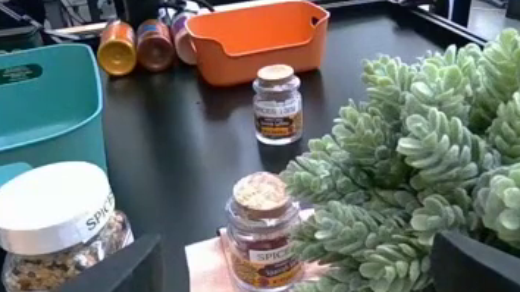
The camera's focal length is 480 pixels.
> What's the depth of the amber jar at (257,232) in this frame, in inches? Tell me briefly.
Roughly 9.6 inches.
